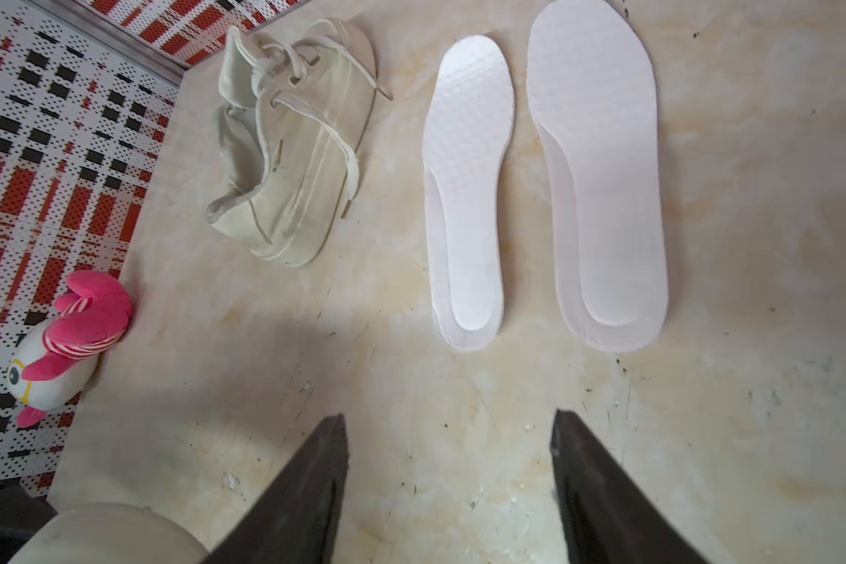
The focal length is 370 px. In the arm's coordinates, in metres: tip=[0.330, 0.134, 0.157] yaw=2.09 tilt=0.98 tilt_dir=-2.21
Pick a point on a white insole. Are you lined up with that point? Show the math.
White insole: pixel (592, 91)
Where the gripper would land if lowered vertically: (576, 426)
Error right in the image ≈ 0.038 m
Error up in the image ≈ 0.198 m
Image right, in the arm's axes = (cos(yaw), sin(yaw)) = (cos(2.09), sin(2.09)) = (-0.496, 0.868)
Image up, in the arm's axes = (-sin(yaw), cos(yaw)) = (-0.868, -0.496)
Move = error right × image right + error up × image up = 0.038 × (-0.496, 0.868) + 0.198 × (-0.868, -0.496) = (-0.191, -0.065) m
New position = tip + move = (0.330, 0.134) + (-0.191, -0.065) = (0.139, 0.069) m
Length of the move = √((-0.191)² + (-0.065)²) = 0.202 m
Lined up (within 0.02 m)? 0.202 ≥ 0.02, so no
